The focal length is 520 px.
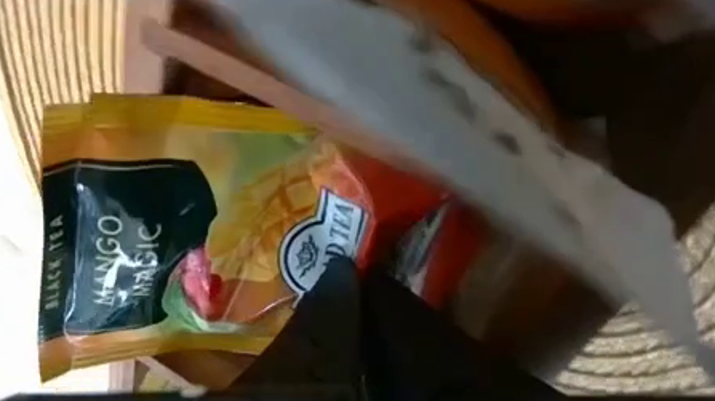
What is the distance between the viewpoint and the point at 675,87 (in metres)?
0.10

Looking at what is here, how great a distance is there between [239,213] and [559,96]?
0.230 feet

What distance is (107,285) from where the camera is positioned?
0.10 metres

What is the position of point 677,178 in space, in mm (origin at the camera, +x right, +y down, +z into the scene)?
(62, -4, 106)

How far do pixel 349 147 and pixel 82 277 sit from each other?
0.06 metres

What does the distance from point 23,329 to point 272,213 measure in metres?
0.22

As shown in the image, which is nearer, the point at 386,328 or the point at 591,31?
the point at 386,328

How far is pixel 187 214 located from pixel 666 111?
0.315ft

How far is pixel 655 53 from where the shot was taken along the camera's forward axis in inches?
4.01

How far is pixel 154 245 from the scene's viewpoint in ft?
0.34

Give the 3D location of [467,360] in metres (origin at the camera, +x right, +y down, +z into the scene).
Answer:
(0.014, 0.020, 0.068)

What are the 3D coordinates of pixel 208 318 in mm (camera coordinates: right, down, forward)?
(-32, 25, 109)

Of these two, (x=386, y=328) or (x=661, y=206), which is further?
(x=661, y=206)

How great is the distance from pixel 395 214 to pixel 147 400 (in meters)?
0.07

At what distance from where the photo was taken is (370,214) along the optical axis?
10.2cm

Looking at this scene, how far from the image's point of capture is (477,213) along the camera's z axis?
0.10 metres

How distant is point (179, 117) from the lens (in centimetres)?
10.0

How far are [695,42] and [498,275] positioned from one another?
0.06 meters

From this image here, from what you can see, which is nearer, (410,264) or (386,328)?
(386,328)

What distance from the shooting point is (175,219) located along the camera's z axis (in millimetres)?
103

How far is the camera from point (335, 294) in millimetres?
87
